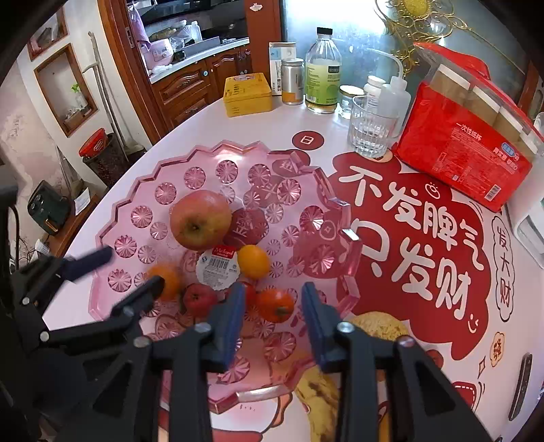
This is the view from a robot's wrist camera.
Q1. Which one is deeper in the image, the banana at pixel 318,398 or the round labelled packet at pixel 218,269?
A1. the round labelled packet

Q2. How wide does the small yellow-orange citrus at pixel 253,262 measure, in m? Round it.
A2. 0.03 metres

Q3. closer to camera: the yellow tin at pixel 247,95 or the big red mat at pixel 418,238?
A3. the big red mat

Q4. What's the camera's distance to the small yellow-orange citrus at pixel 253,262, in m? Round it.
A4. 0.20 metres

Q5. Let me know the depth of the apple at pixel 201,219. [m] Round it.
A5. 0.19 metres

